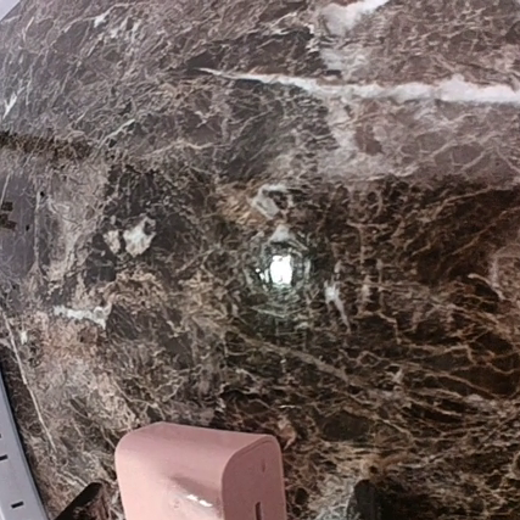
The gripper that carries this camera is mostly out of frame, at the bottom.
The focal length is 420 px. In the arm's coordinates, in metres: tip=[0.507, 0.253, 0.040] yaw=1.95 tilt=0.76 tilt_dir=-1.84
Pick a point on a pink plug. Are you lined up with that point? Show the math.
Pink plug: at (203, 499)
Spot straight below the gripper: (229, 504)
Offset right in the image ≈ -0.004 m
Offset up in the image ≈ 0.003 m
Image right, in the arm's axes = (cos(yaw), sin(yaw)) = (cos(1.95), sin(1.95)) = (-0.370, 0.929)
Image up, in the arm's axes = (-sin(yaw), cos(yaw)) = (-0.929, -0.370)
Move = offset right * image right + offset up * image up = -0.004 * (-0.370, 0.929) + 0.003 * (-0.929, -0.370) = (-0.001, -0.005) m
Goal = tip + move = (0.507, 0.253) + (-0.001, -0.005) = (0.506, 0.248) m
Distance to move = sqrt((-0.001)^2 + (-0.005)^2) = 0.005 m
Lined up (within 0.02 m)? 0.005 < 0.02, so yes
